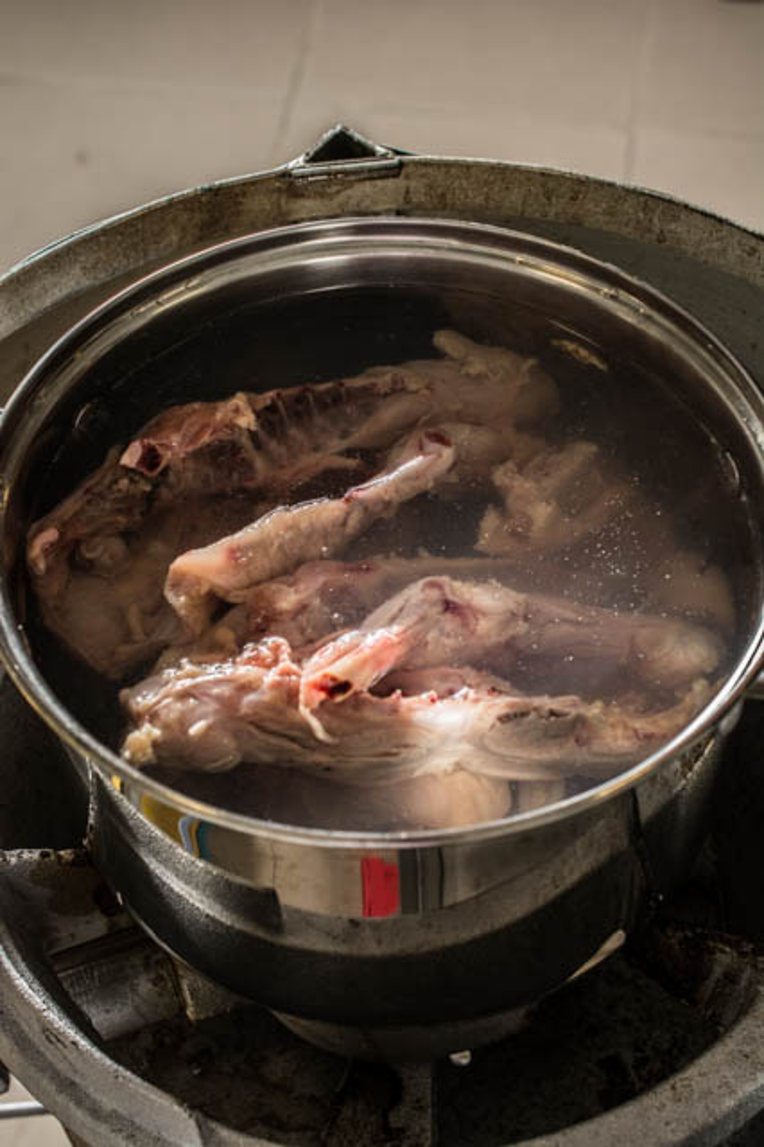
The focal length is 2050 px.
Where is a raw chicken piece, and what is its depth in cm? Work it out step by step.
Pixel: (381, 729)
Endpoints: (128, 708), (671, 735)
Apparent size = sqrt((671 - 128)**2 + (735 - 708)**2) = 544 px
Real size ~ 17.0 cm
Depth = focal length * real size / apparent size = 2050 * 17.0 / 544 = 64.1 cm
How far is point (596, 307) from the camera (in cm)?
73.3
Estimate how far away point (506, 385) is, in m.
0.74
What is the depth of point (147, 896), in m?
0.67
